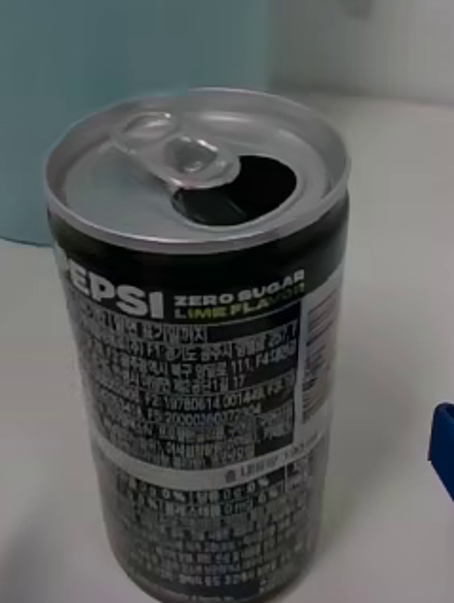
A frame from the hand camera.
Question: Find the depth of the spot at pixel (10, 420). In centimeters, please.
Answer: 21.2 centimeters

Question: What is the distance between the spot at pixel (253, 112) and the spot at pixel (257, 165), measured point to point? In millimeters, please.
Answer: 17 millimeters

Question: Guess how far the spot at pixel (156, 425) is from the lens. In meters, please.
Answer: 0.133 meters

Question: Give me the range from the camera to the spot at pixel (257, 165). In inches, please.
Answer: 5.0 inches

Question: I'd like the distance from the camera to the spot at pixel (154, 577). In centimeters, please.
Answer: 16.6 centimeters

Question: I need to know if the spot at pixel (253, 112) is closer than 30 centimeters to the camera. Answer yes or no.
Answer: yes

